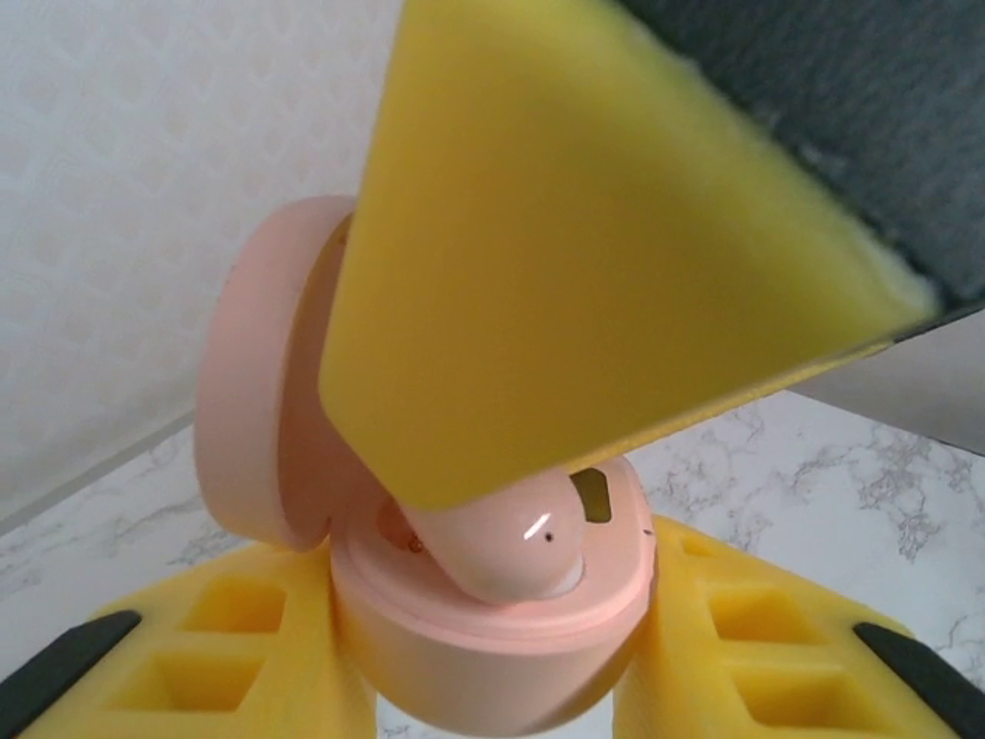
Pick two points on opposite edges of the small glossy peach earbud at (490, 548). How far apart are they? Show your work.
Actual size ≈ 1.5 cm
Opposite edges: (437, 561), (583, 527)
Apparent size = √((583 − 437)² + (561 − 527)²) = 150 px
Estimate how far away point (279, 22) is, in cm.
55.4
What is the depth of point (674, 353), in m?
0.033
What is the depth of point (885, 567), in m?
0.466
